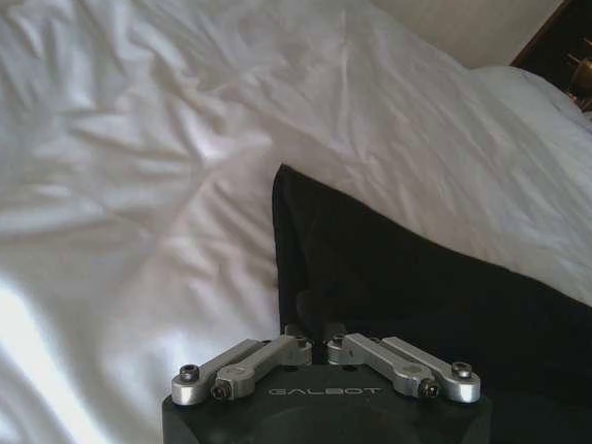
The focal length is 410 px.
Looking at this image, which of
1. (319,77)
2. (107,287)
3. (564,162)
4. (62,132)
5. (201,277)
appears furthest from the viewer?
(564,162)

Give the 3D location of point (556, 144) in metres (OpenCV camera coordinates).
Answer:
(0.708, -0.212, 1.117)

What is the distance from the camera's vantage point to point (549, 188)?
0.791 m

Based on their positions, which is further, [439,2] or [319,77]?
[439,2]

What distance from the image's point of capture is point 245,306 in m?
0.261

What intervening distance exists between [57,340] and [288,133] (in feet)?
1.040

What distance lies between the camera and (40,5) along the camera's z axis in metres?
0.387

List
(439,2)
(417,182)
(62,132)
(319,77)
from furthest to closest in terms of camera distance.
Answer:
1. (439,2)
2. (319,77)
3. (417,182)
4. (62,132)

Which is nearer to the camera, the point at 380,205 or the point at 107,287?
the point at 107,287

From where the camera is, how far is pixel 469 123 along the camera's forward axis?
87.6 cm

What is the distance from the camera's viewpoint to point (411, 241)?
0.408 m

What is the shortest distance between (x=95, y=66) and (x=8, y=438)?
32.6cm

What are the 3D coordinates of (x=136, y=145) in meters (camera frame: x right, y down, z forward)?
(-0.126, -0.061, 0.322)

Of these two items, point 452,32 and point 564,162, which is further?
point 452,32

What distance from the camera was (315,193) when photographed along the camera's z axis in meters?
0.380

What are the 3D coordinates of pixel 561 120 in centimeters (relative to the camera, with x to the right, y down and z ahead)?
(76.4, -29.3, 118.5)

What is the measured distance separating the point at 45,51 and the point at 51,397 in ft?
0.976

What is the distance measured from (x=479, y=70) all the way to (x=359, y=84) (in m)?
1.219

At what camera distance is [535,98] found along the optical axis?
1.326 metres

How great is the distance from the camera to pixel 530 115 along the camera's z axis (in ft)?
4.153

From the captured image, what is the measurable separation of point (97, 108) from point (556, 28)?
384.7 cm

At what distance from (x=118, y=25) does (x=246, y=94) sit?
156 millimetres

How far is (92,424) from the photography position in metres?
0.181
